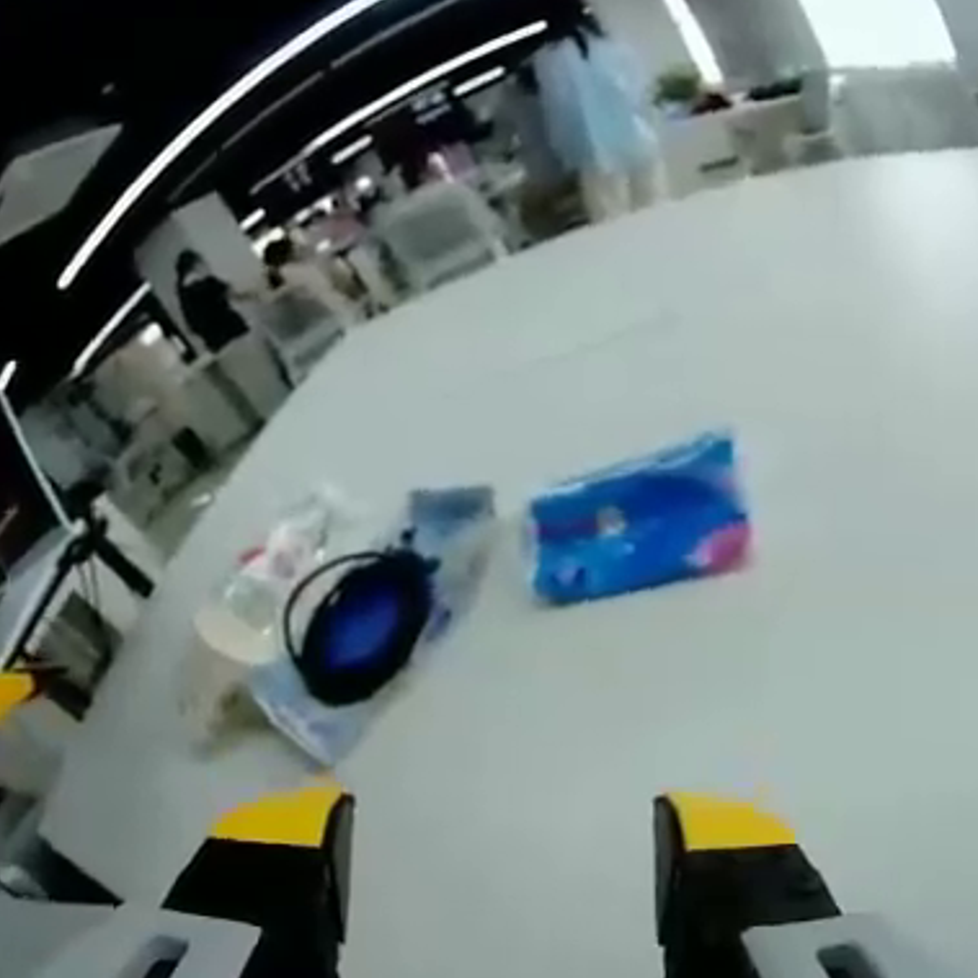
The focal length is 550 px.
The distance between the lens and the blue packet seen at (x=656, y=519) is 31 cm.
